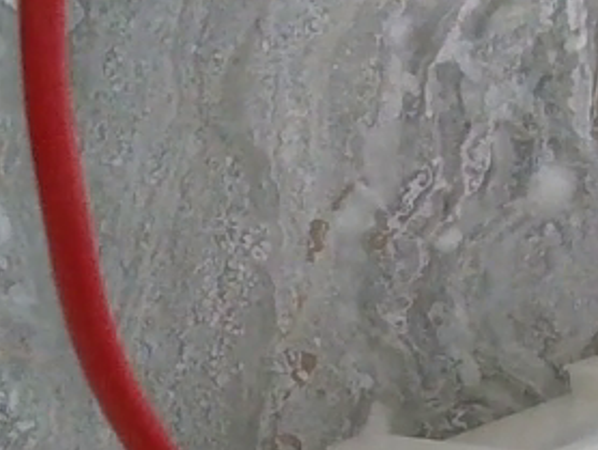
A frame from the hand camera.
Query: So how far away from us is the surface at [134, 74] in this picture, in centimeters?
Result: Looks like 21.2 centimeters.
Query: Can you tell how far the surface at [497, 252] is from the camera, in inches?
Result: I'd estimate 10.2 inches.
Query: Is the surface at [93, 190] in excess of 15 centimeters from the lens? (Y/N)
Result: Y
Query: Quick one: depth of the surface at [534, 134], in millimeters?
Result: 273 millimeters, roughly.
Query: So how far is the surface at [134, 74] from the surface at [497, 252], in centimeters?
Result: About 12.0 centimeters, straight-line.
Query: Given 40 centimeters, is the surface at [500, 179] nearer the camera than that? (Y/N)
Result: Y
